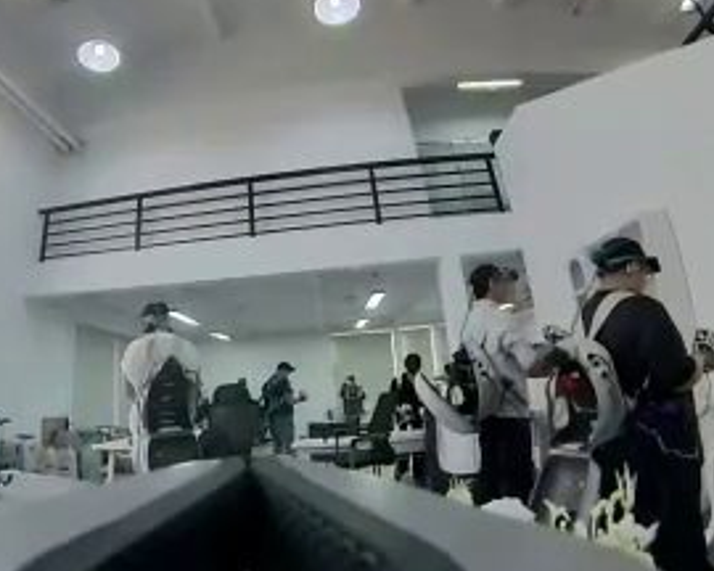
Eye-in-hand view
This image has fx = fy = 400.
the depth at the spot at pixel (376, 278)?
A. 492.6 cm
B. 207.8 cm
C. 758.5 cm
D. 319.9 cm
A. 492.6 cm
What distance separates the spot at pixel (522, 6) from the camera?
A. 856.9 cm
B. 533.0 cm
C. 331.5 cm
B. 533.0 cm
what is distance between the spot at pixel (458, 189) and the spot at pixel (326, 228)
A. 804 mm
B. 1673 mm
B. 1673 mm
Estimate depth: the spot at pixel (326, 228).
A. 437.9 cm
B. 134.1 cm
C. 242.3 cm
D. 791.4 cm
A. 437.9 cm
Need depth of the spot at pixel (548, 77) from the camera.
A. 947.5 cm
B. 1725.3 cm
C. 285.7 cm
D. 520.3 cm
D. 520.3 cm
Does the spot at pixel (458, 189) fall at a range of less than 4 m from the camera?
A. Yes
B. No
B. No
